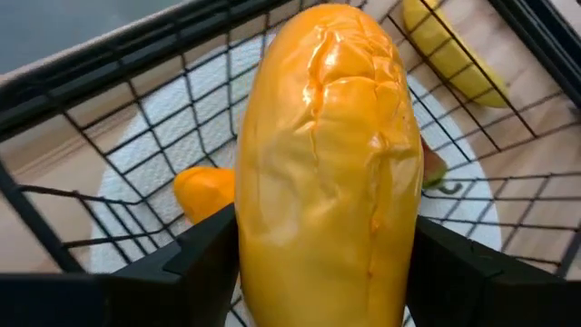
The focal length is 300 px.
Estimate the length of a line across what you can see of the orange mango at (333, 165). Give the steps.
Real size ≈ 5.0 cm
Opposite edges: (237, 165), (423, 165)
Size in pixels = 423 - 237 = 186 px
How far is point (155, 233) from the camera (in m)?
0.21
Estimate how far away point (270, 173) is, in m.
0.07
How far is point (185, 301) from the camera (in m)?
0.06
